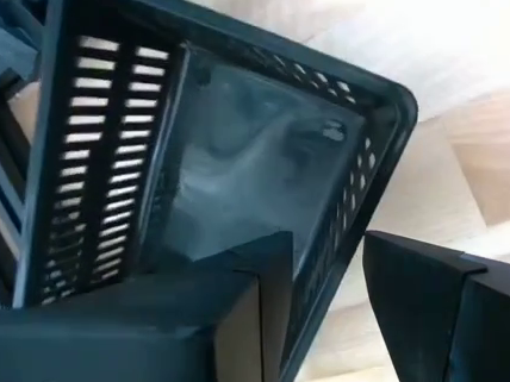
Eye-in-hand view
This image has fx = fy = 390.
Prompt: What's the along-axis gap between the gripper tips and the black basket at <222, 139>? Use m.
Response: 0.071

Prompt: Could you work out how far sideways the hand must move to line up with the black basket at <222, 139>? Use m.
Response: left: 0.042

